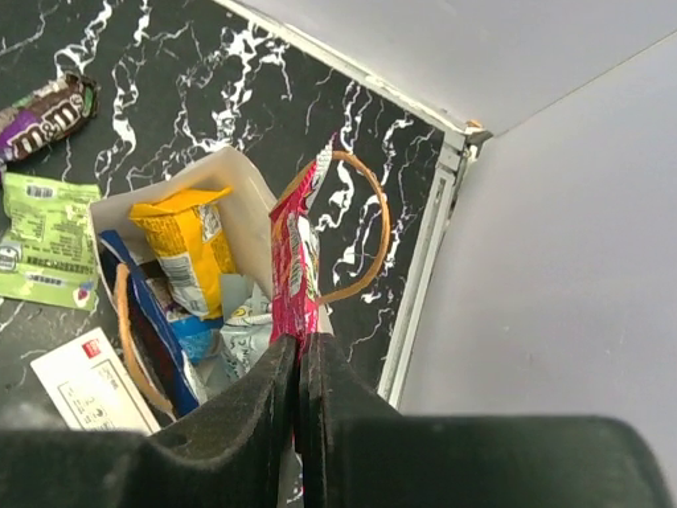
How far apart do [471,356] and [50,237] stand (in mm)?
383

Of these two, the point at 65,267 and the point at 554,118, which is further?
the point at 554,118

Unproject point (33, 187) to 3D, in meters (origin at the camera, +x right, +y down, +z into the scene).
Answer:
(-0.247, -0.054, 0.418)

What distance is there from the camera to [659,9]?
0.454 m

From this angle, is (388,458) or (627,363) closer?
(388,458)

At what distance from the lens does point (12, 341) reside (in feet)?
1.311

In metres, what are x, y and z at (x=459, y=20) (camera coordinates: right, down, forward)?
(0.119, -0.230, 0.526)

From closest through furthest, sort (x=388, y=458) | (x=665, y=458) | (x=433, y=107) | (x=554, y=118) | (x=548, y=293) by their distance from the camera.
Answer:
(x=388, y=458)
(x=665, y=458)
(x=548, y=293)
(x=554, y=118)
(x=433, y=107)

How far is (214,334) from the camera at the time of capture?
381 millimetres

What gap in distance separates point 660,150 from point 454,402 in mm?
275

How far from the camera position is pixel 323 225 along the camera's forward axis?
53.8 cm

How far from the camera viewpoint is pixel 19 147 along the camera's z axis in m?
0.403

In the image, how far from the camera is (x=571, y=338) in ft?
1.298

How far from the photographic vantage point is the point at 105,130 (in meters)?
0.466

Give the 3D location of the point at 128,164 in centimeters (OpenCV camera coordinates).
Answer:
(-18.9, -8.0, 46.9)

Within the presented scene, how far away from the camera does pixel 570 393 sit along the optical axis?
375mm

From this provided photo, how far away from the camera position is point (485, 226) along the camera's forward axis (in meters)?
0.582

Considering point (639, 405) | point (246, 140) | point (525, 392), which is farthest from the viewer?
point (246, 140)

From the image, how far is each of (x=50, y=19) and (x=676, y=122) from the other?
1.757 feet

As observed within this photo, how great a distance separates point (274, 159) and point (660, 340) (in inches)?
14.53

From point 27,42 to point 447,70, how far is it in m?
0.418

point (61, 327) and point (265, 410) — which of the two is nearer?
point (265, 410)

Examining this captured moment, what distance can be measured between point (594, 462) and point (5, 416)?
46.1 cm
